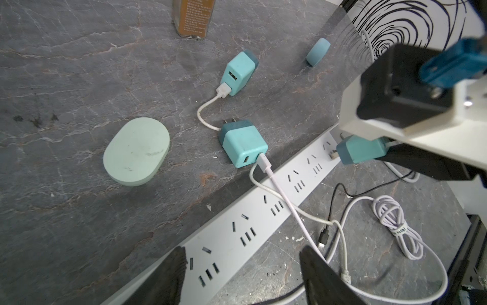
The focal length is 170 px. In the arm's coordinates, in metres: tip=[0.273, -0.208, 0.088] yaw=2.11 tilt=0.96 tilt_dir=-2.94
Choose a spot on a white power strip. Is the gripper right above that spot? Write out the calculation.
White power strip: pixel (230, 237)
Going straight down, the gripper lands at: (215, 246)
Error right in the picture ≈ 0.014 m
Error up in the picture ≈ 0.006 m
Picture right, in the arm's axes = (cos(yaw), sin(yaw)) = (cos(2.11), sin(2.11)) = (-0.513, 0.858)
Picture up, in the arm's axes = (-sin(yaw), cos(yaw)) = (-0.858, -0.513)
Move = error right · picture right + error up · picture up = 0.014 · (-0.513, 0.858) + 0.006 · (-0.858, -0.513) = (-0.012, 0.009) m
New position = tip + move = (0.273, -0.208) + (-0.012, 0.009) = (0.261, -0.199) m
Length of the move = √((-0.012)² + 0.009²) = 0.015 m
Lined up (within 0.02 m)? 0.015 < 0.02, so yes
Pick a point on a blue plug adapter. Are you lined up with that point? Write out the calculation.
Blue plug adapter: pixel (241, 67)
Going straight down, the gripper lands at: (215, 246)
Error right in the picture ≈ 0.020 m
Error up in the picture ≈ 0.186 m
Picture right, in the arm's axes = (cos(yaw), sin(yaw)) = (cos(2.11), sin(2.11)) = (-0.513, 0.858)
Picture up, in the arm's axes = (-sin(yaw), cos(yaw)) = (-0.858, -0.513)
Move = error right · picture right + error up · picture up = 0.020 · (-0.513, 0.858) + 0.186 · (-0.858, -0.513) = (-0.170, -0.078) m
New position = tip + move = (0.273, -0.208) + (-0.170, -0.078) = (0.103, -0.286) m
Length of the move = √((-0.170)² + (-0.078)²) = 0.187 m
Lined up (within 0.02 m)? 0.187 ≥ 0.02, so no
